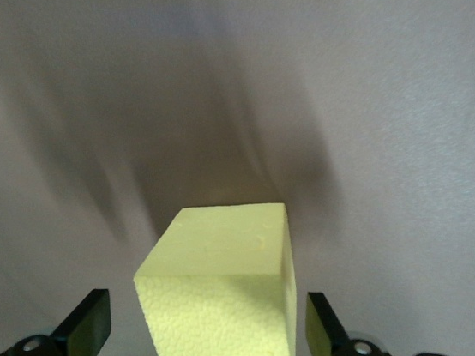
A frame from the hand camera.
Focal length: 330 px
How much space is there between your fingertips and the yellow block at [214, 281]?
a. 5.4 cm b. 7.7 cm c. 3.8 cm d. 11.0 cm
a. 5.4 cm
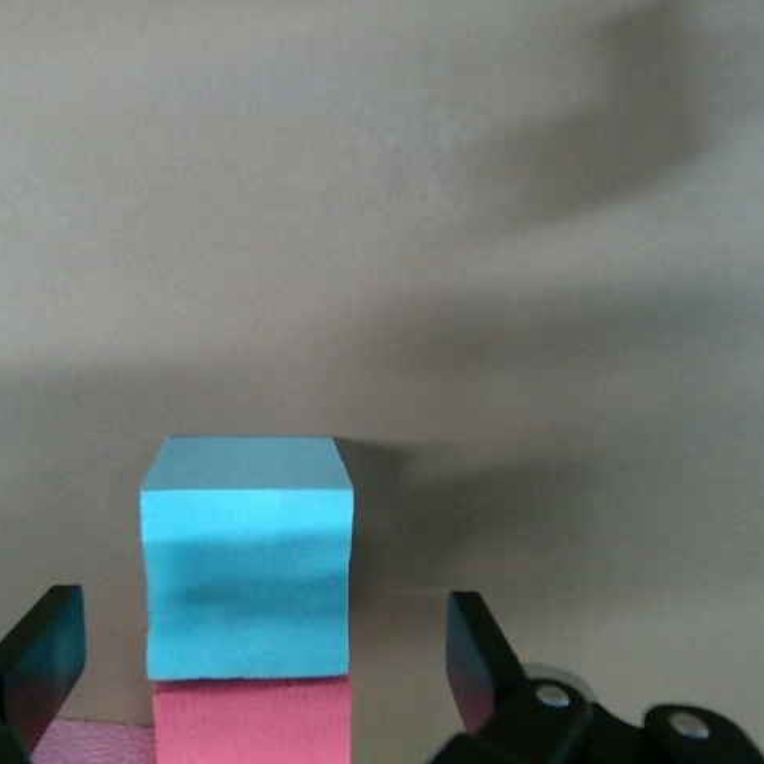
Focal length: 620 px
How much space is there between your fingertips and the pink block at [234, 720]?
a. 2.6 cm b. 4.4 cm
b. 4.4 cm
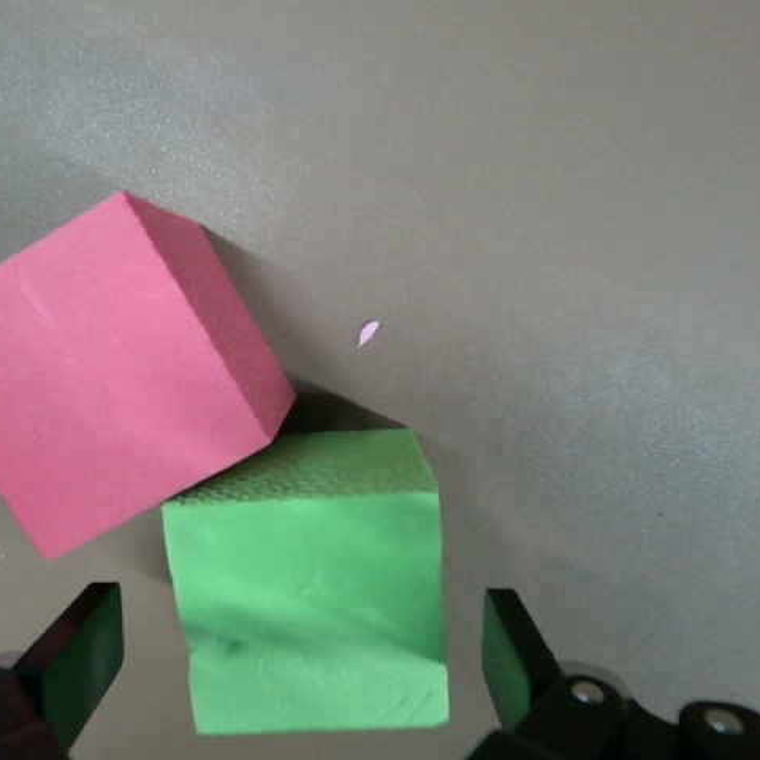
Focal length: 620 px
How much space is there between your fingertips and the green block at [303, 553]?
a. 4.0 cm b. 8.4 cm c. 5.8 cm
a. 4.0 cm
